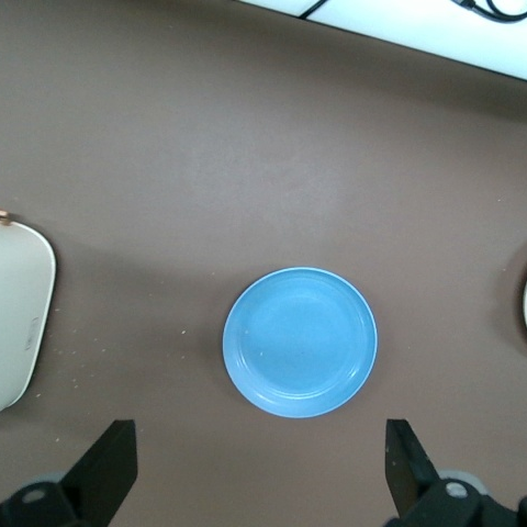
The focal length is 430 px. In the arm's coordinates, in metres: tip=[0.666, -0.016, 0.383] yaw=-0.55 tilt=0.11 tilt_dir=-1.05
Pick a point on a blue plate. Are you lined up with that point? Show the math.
Blue plate: pixel (301, 337)
Going straight down, the gripper lands at: (251, 274)
Gap right in the picture ~ 0.063 m
Gap up in the picture ~ -0.085 m
Picture right, in the arm's axes = (cos(yaw), sin(yaw)) = (cos(-0.55), sin(-0.55)) = (0.853, -0.523)
Picture up, in the arm's axes = (-sin(yaw), cos(yaw)) = (0.523, 0.853)
Move = gap right * picture right + gap up * picture up = 0.063 * (0.853, -0.523) + (-0.085) * (0.523, 0.853) = (0.009, -0.105) m
Goal = tip + move = (0.666, -0.016) + (0.009, -0.105) = (0.675, -0.121) m
Distance to move = sqrt(0.009**2 + (-0.105)**2) = 0.105 m
Lined up (within 0.02 m)? 0.105 >= 0.02, so no
